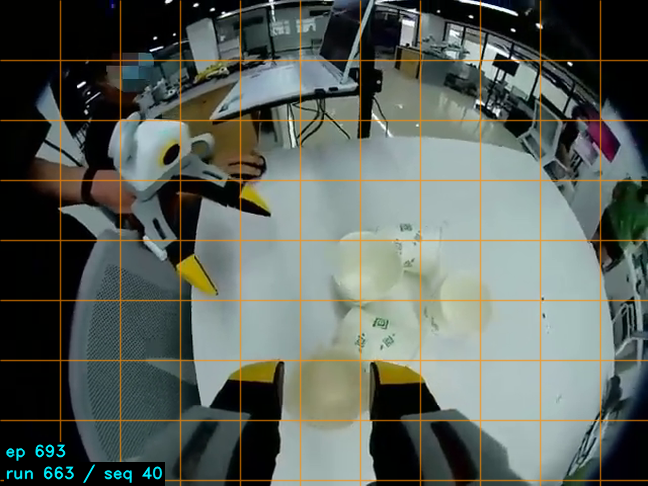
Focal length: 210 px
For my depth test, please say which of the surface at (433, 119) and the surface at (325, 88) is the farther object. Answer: The surface at (433, 119) lies farther out.
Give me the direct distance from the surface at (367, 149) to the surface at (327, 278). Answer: It's about 31.7 cm.
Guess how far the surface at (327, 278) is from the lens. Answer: Estimated at 28.7 cm.
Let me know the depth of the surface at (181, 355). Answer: 24.8 cm, roughly.
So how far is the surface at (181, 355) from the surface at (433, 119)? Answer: ~289.9 cm
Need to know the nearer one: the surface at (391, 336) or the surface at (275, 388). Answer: Closer: the surface at (275, 388)
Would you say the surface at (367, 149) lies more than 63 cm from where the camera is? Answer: Nope
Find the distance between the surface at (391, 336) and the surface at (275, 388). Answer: approx 14.4 cm
